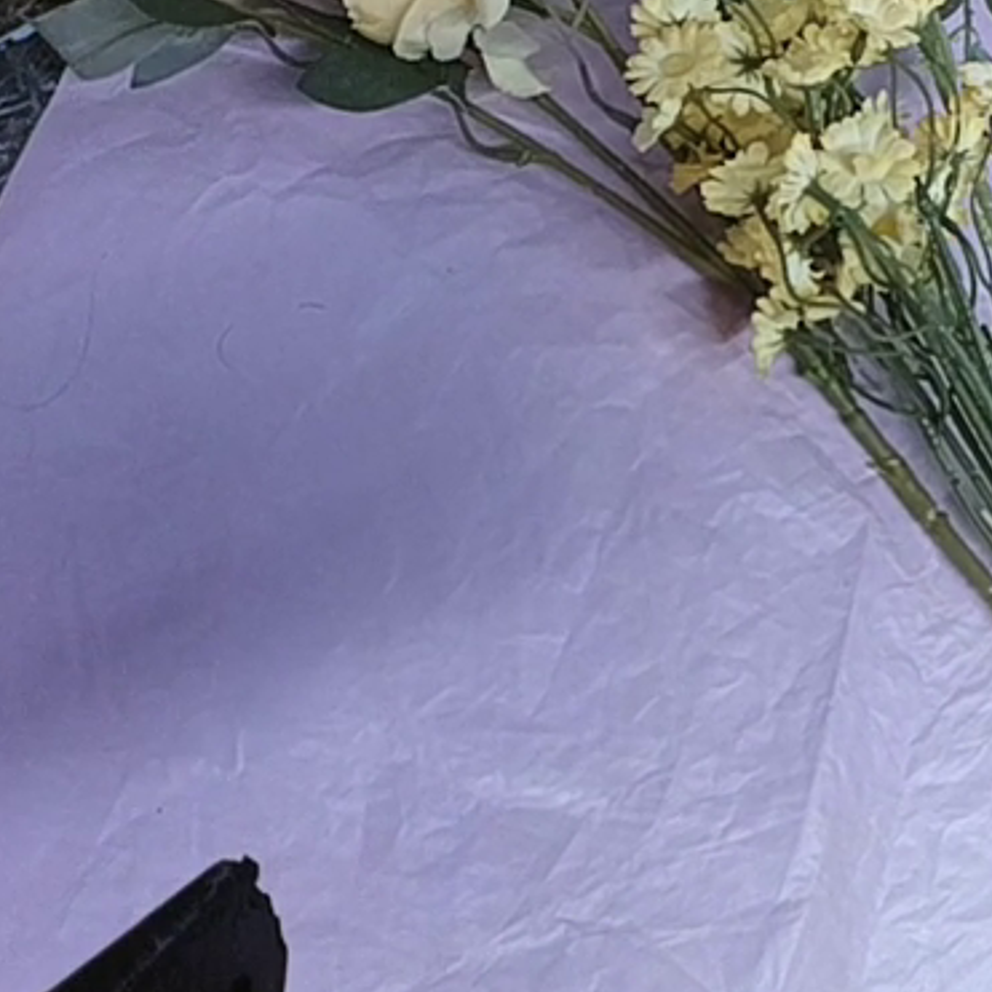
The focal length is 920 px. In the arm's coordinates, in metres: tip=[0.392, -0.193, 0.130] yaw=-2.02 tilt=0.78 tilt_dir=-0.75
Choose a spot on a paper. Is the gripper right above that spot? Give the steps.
Paper: at (418, 589)
Where the gripper would land: (514, 820)
Gap right in the image: about -0.023 m
Gap up in the image: about 0.053 m
Image right, in the arm's axes = (cos(yaw), sin(yaw)) = (cos(-2.02), sin(-2.02)) = (-0.434, -0.901)
Image up, in the arm's axes = (-sin(yaw), cos(yaw)) = (0.901, -0.434)
Move = gap right * image right + gap up * image up = -0.023 * (-0.434, -0.901) + 0.053 * (0.901, -0.434) = (0.058, -0.002) m
New position = tip + move = (0.392, -0.193) + (0.058, -0.002) = (0.450, -0.195) m
Distance to move = sqrt(0.058^2 + (-0.002)^2) = 0.058 m
Lined up (within 0.02 m)? 0.058 >= 0.02, so no
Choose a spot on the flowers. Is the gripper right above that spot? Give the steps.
Flowers: at (819, 132)
Where the gripper would land: (514, 820)
Gap right in the image: about 0.056 m
Gap up in the image: about 0.148 m
Image right, in the arm's axes = (cos(yaw), sin(yaw)) = (cos(-2.02), sin(-2.02)) = (-0.434, -0.901)
Image up, in the arm's axes = (-sin(yaw), cos(yaw)) = (0.901, -0.434)
Move = gap right * image right + gap up * image up = 0.056 * (-0.434, -0.901) + 0.148 * (0.901, -0.434) = (0.109, -0.115) m
New position = tip + move = (0.392, -0.193) + (0.109, -0.115) = (0.501, -0.308) m
Distance to move = sqrt(0.109^2 + (-0.115)^2) = 0.158 m
Lined up (within 0.02 m)? 0.158 >= 0.02, so no
